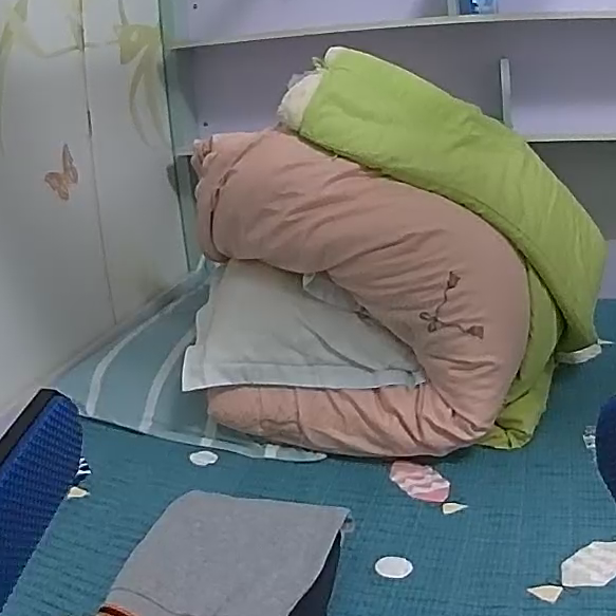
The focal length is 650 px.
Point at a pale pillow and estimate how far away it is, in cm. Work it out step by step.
Pixel: (286, 346)
Edges: (300, 276), (301, 388)
Size in the image = sqrt((301 - 300)**2 + (388 - 276)**2) = 112 px
Real size ~ 16.7 cm
Depth = focal length * real size / size in the image = 650 * 16.7 / 112 = 96.9 cm
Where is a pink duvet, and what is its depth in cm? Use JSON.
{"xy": [369, 294], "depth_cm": 88.8}
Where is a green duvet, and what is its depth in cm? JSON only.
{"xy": [444, 156], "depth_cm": 95.8}
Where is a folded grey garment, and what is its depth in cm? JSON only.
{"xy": [223, 577], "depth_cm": 59.3}
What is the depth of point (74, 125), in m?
1.110
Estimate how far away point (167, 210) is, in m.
1.428
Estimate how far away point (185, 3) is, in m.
1.428
